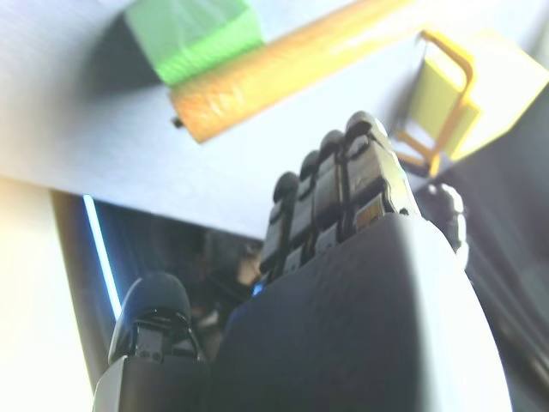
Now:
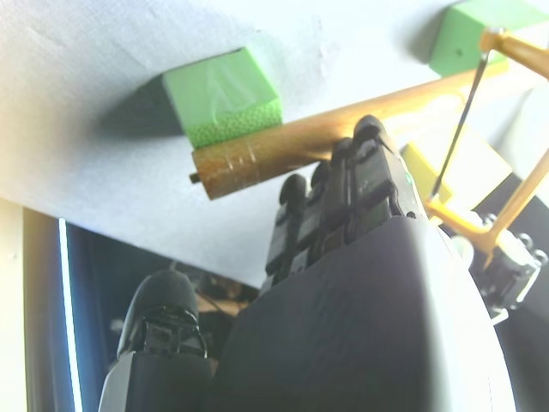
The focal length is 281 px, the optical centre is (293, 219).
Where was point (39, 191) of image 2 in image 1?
[38, 164]
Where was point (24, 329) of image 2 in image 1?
[69, 299]
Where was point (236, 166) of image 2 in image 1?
[218, 101]
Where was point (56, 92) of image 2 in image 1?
[19, 51]
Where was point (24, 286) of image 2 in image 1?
[62, 261]
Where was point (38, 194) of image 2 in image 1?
[38, 167]
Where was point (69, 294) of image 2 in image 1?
[105, 265]
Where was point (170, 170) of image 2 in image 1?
[163, 125]
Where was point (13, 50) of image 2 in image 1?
out of view
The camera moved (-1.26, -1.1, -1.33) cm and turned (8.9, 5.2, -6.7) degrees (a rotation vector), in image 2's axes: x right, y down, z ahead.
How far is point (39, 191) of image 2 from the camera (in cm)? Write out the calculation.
Same point in image 1: (38, 164)
Lens distortion: small
Without the rotation = (38, 164) rotated by (-8.9, -5.2, 6.7) degrees = (2, 173)
Parallax in x = 2 - 39 = -37 px
Pixels from centre = 2 - 293 = -291 px
Depth = (focal length · move right - pixels from centre · move ahead) / parallax = (281 · (-1.26) - (-291) · (-1.33)) / (-37) = (-354.06 - 387.03) / (-37) = -741.09 / (-37) = 20.0 cm
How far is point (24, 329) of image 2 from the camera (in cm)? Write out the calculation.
Same point in image 1: (69, 299)
Lens distortion: too large to triangulate
Depth by eye ≈ 33.5 cm
